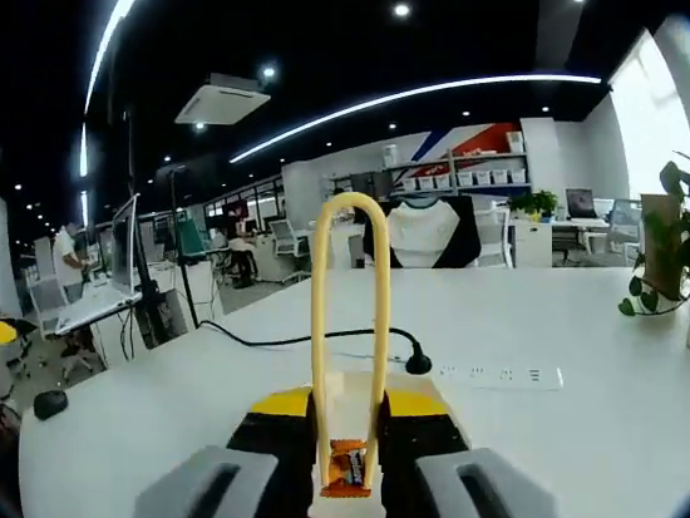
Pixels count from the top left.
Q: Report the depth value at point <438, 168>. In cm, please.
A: Its depth is about 451.4 cm.
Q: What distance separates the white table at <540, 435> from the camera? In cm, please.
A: It's about 16.2 cm away.
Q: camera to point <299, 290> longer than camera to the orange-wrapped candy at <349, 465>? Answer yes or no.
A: yes
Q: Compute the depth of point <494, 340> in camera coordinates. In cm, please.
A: About 36.5 cm.
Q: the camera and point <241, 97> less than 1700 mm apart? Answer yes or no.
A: no
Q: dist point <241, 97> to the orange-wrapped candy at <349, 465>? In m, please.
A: They're about 3.221 m apart.
